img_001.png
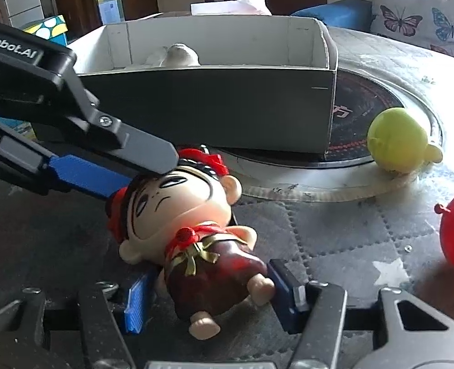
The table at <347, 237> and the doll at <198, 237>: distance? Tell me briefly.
I'd say 10.6 centimeters.
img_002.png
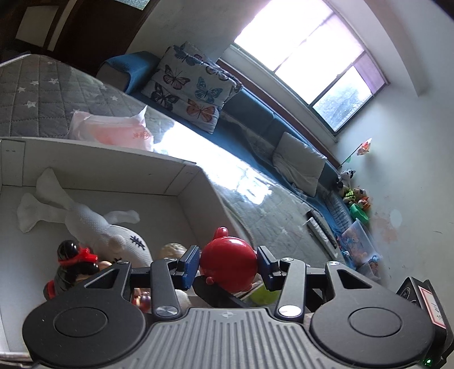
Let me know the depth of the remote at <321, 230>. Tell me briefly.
Around 63.8 centimeters.
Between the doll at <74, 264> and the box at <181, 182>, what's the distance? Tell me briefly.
Straight line: 21.0 centimeters.
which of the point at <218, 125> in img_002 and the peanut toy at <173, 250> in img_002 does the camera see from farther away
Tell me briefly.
The point at <218, 125> in img_002, by depth.
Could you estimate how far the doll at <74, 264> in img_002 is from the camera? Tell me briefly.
11.7 centimeters from the camera.
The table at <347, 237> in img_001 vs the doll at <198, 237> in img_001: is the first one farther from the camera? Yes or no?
Yes
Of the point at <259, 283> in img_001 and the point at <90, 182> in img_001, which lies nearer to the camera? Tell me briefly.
The point at <259, 283> in img_001 is closer.
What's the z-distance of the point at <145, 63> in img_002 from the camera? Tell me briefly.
About 111.0 centimeters from the camera.
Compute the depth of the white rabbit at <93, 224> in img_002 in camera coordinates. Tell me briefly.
Roughly 16.7 centimeters.
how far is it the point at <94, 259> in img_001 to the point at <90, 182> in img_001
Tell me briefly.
Approximately 4.7 centimeters.
